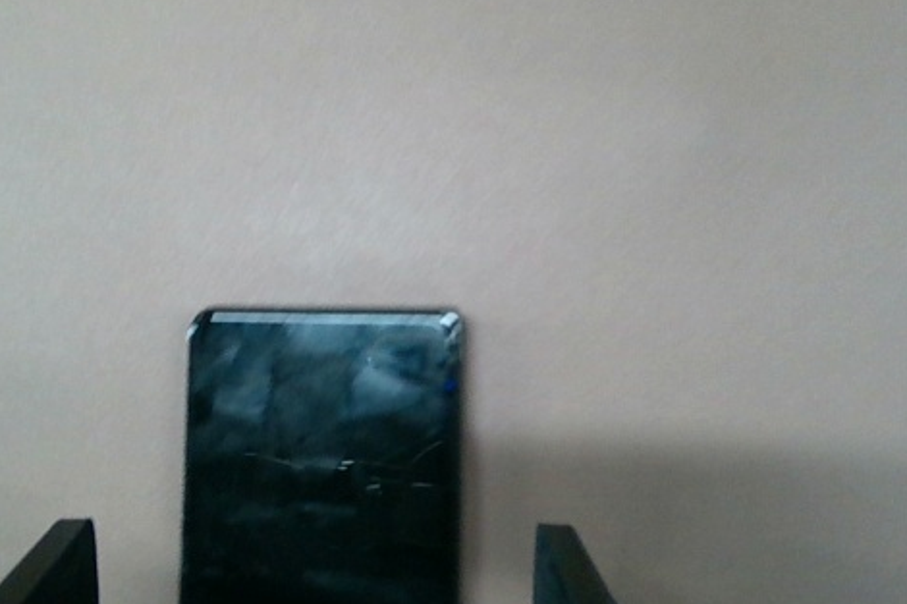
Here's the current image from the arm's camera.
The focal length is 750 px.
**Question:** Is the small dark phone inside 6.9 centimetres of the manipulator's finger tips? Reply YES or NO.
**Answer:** YES

